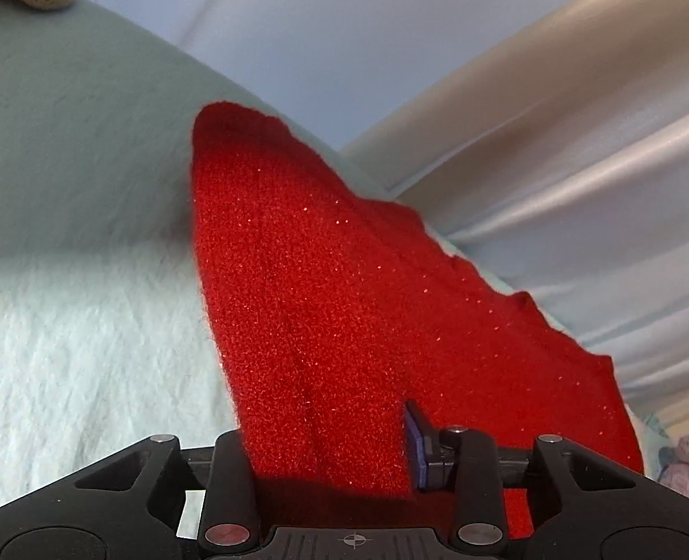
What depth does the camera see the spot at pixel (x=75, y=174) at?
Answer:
About 166 mm.
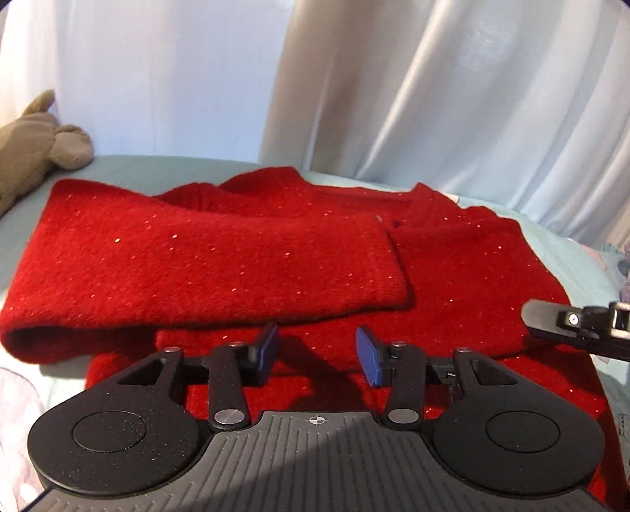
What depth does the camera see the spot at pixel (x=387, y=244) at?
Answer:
About 226 mm.
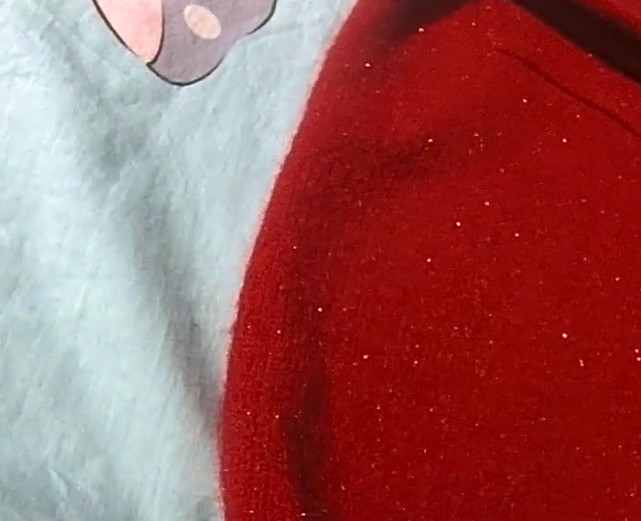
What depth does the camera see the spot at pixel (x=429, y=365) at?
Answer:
About 192 mm.
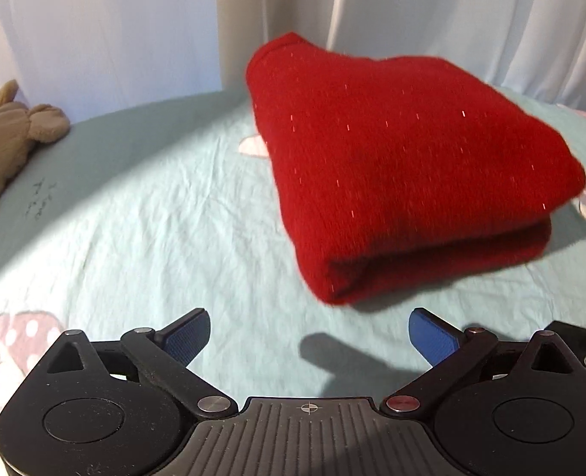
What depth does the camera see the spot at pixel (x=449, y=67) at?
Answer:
About 245 mm.
